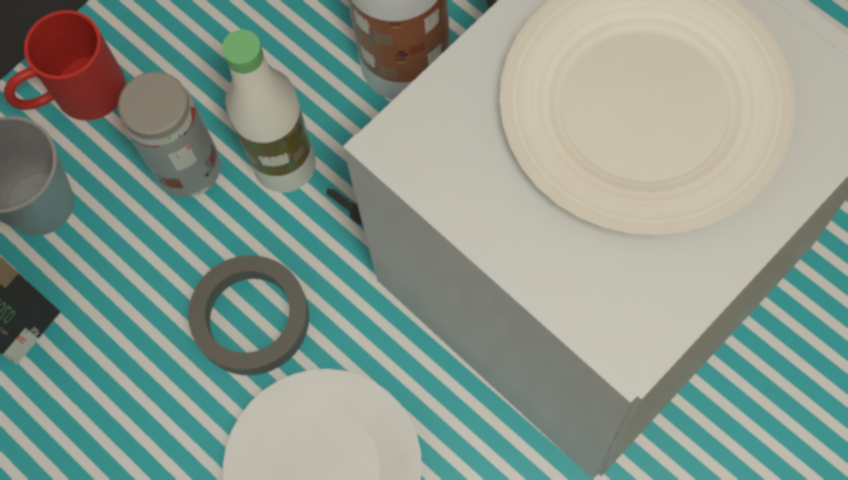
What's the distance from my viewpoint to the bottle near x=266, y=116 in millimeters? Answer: 1067 millimetres
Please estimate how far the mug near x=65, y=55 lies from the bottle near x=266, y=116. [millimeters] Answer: 290 millimetres
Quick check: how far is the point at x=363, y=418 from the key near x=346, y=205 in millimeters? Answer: 203 millimetres
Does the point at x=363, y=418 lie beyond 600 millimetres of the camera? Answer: yes
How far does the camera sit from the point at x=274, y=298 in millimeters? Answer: 1174 millimetres
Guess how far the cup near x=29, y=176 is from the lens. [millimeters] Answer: 1221 millimetres
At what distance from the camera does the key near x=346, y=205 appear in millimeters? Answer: 1199 millimetres
